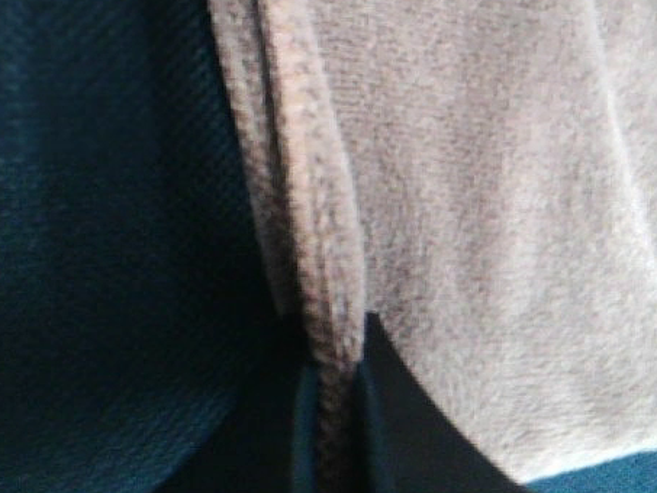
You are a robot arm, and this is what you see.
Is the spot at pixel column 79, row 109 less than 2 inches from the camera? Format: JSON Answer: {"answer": false}
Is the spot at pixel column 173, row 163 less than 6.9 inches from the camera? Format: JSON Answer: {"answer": true}
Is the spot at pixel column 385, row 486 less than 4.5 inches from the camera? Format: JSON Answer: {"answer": true}
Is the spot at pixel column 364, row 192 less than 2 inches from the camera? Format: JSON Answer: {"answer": false}
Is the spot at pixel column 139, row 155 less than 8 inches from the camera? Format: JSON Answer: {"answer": true}
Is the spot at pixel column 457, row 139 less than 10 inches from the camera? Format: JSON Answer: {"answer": true}
